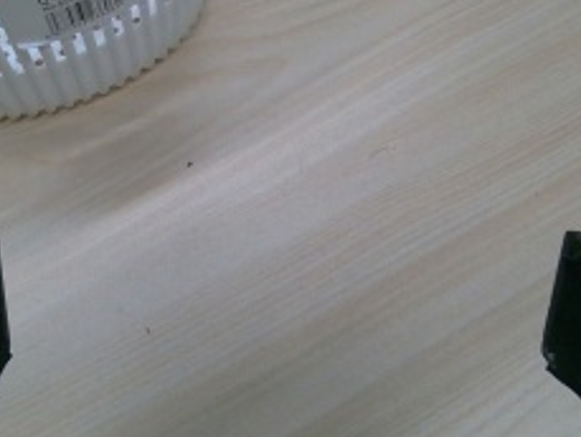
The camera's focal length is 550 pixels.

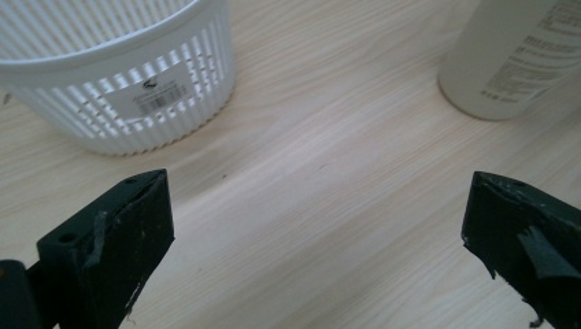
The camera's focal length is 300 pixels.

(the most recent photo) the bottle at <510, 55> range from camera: 0.20 m
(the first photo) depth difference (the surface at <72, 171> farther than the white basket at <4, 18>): 0.04 m
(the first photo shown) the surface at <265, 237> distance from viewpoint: 0.21 m
